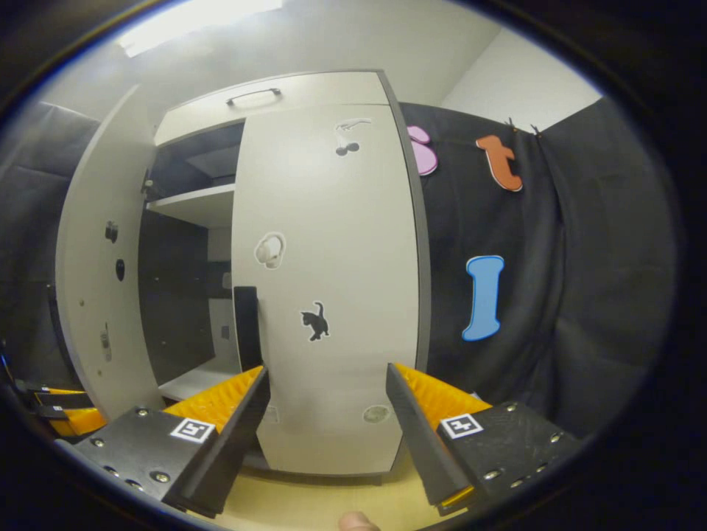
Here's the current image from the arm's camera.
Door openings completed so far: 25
**Question:** Assess if the shelf near <195, 204> is at a larger distance from the camera than the point at <241, 197>. True or false?
**Answer:** true

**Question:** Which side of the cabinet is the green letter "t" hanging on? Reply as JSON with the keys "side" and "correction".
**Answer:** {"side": "right", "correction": "The letter t is orange, not green."}

**Question:** Where along the depth axis is the point at <221, 284>, counting from the camera? Reply in plain English.
**Answer:** It's about 558 millimeters away.

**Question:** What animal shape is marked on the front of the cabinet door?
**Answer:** There is a dark cat silhouette with its tail raised.

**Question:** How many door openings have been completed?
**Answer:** 25 door openings

**Question:** What distance separates the point at <361, 193> from the shelf near <195, 204>? Reply in plain English.
**Answer:** Straight line: 332 millimeters.

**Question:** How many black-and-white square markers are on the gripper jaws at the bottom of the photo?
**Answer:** Two markers

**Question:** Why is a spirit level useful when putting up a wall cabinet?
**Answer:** It shows whether the cabinet is truly horizontal or vertical before it is fixed in place.

